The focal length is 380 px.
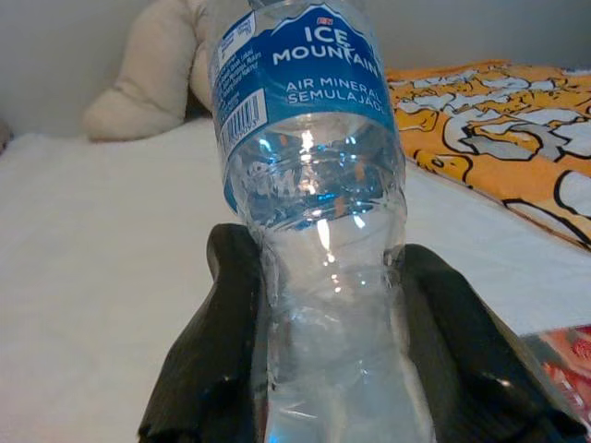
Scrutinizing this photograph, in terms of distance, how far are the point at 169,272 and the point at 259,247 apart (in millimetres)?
316

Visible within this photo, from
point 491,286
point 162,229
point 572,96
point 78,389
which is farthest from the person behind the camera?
point 572,96

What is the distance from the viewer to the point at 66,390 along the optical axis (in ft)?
0.864

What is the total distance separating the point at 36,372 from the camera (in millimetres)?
281

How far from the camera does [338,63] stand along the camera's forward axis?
0.312 ft

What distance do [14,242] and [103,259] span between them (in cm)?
14.8

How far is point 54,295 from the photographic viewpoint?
36.2 centimetres

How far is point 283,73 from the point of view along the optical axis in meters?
0.093

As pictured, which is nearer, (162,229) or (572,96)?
(162,229)

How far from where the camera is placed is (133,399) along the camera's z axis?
25.3 cm

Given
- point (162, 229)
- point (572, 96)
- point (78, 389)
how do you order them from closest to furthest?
1. point (78, 389)
2. point (162, 229)
3. point (572, 96)

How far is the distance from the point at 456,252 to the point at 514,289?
66 millimetres

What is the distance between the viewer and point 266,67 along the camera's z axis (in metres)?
0.095

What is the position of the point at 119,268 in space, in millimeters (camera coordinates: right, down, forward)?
(-191, 49, 397)

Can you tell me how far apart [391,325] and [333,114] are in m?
0.053

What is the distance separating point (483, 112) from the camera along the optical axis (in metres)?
0.762

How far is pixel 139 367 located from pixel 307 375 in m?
0.232

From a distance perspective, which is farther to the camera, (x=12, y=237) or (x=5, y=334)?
(x=12, y=237)

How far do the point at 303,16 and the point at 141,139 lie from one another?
801 mm

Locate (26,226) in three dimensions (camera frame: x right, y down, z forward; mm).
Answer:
(-364, 5, 497)

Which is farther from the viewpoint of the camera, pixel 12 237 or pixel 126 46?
pixel 126 46

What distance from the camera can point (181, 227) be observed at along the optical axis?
1.519 ft

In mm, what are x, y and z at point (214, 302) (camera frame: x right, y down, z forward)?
(-16, 15, 71)
